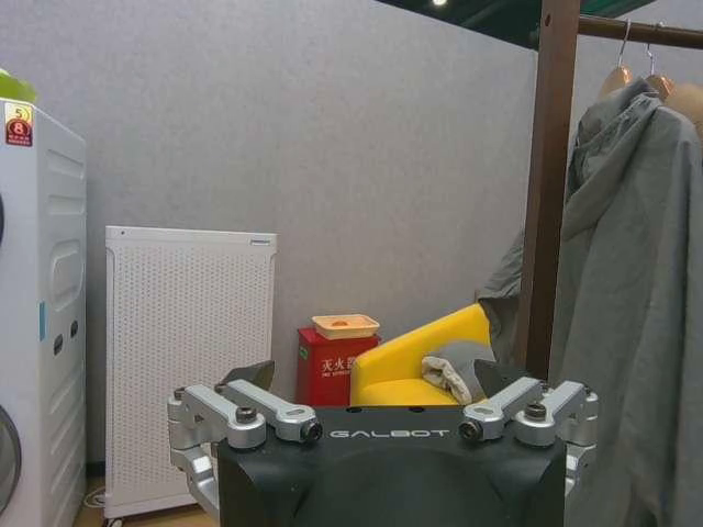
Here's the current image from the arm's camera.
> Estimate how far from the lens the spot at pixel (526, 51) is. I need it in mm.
About 2451 mm
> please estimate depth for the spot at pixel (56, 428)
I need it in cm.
About 125.4 cm
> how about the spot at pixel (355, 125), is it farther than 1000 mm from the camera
Yes
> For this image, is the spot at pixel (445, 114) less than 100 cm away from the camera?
No
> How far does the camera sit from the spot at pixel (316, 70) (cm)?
About 201.4 cm
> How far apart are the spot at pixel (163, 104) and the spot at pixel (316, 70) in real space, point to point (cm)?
About 70.6 cm
